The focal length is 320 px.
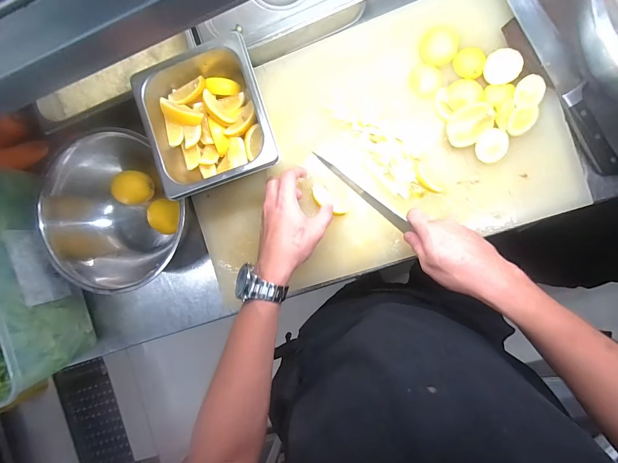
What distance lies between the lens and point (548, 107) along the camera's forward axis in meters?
0.423

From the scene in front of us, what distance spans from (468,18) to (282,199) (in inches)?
14.40

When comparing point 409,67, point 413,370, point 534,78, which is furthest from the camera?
point 409,67

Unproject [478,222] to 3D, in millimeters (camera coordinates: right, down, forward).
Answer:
(240, -13, 446)

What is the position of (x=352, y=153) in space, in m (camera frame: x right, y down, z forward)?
(0.064, -0.115, 0.466)

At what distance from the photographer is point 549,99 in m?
0.422

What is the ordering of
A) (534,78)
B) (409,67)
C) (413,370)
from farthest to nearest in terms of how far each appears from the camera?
(409,67) → (534,78) → (413,370)

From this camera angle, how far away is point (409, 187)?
45.6 cm

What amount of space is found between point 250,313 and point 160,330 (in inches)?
11.02

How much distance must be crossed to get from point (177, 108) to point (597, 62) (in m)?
0.548

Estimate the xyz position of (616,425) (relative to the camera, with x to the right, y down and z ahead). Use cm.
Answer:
(27.2, 17.2, 28.0)

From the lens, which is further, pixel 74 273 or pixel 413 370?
pixel 74 273

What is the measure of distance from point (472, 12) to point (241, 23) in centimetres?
31.8

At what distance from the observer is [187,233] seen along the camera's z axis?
526 millimetres

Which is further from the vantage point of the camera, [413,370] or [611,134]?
[611,134]

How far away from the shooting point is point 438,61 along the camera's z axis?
451 millimetres

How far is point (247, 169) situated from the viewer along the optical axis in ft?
1.297

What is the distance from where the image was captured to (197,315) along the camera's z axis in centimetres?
55.5

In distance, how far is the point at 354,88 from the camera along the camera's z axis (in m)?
0.476

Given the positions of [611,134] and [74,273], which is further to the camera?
[74,273]

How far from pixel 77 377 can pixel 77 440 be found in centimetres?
31.9

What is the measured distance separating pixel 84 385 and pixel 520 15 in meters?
2.126

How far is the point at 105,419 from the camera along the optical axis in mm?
1603
